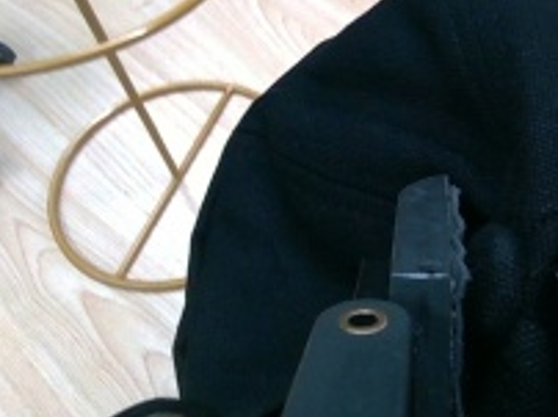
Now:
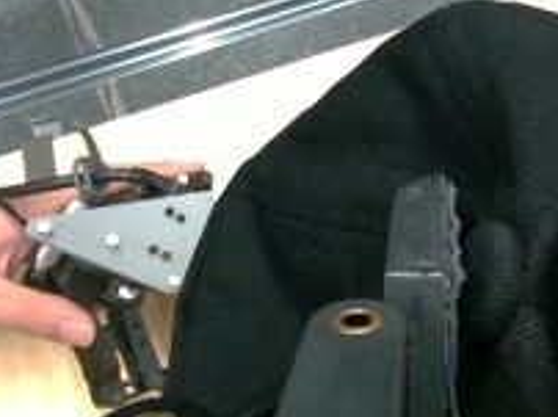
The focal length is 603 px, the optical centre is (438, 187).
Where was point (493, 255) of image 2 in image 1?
moved
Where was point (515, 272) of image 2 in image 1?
moved
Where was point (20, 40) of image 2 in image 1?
out of view
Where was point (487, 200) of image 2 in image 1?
moved
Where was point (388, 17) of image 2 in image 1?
out of view
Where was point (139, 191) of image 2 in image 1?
out of view
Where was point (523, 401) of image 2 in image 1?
moved
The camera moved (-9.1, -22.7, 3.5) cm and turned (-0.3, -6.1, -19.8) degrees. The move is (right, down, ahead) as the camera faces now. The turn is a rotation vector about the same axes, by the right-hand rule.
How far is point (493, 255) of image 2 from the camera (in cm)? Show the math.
Match in image 1: it moved, so can't triangulate
Depth ≈ 9.3 cm
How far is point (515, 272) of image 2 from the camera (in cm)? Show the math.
Match in image 1: it moved, so can't triangulate
Depth ≈ 9.2 cm
